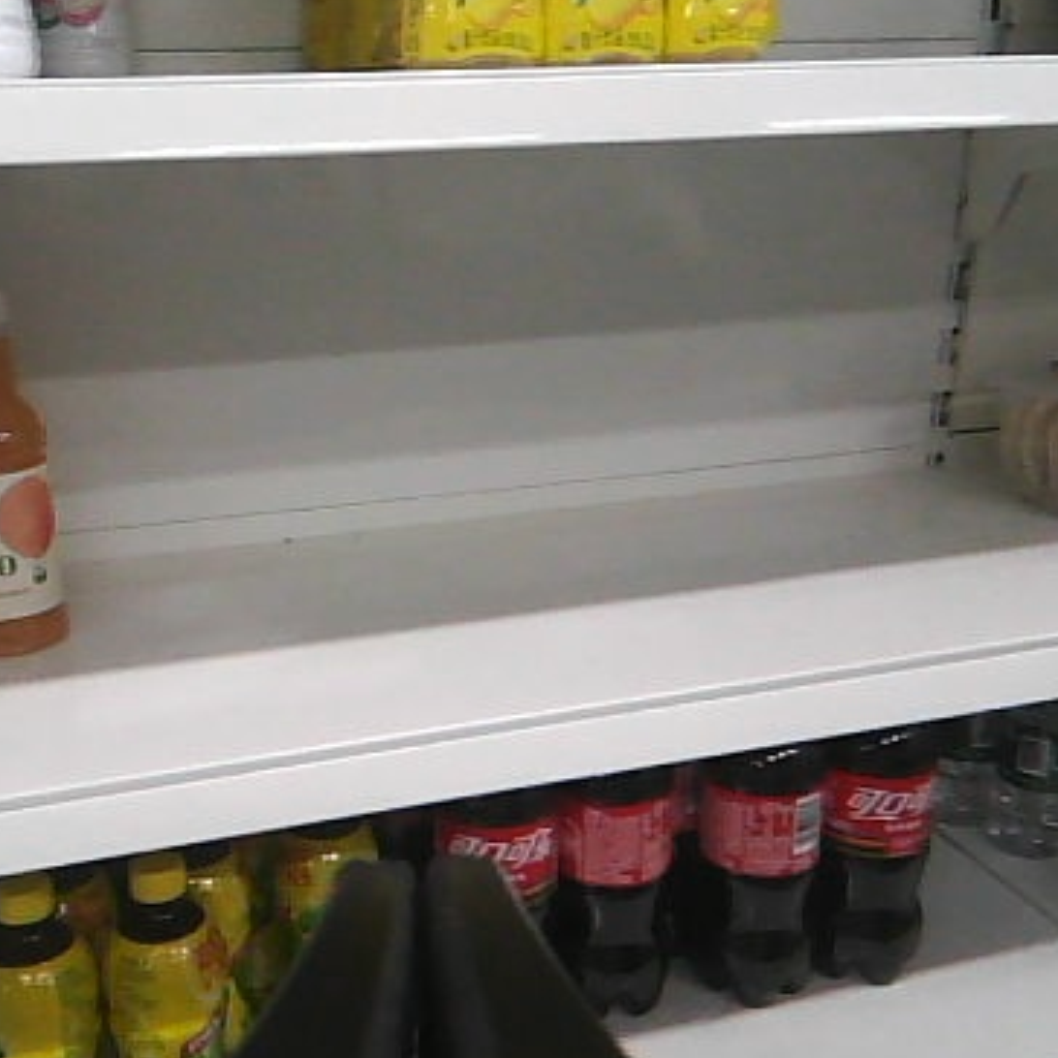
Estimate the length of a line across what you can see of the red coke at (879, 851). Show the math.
Actual size ≈ 6.7 cm
Edges: (823, 845), (925, 857)
Size in the image = sqrt((925 - 823)^2 + (857 - 845)^2) = 103 px
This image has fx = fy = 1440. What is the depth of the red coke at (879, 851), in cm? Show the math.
Distance from the camera = focal length * actual size / size in the image = 1440 * 6.7 / 103 = 93.7 cm
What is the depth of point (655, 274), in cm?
102.0
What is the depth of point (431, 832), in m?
0.940
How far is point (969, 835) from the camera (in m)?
1.177
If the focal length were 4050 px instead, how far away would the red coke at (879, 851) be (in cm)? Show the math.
Distance from the camera = focal length * actual size / size in the image = 4050 * 6.7 / 103 = 263.4 cm
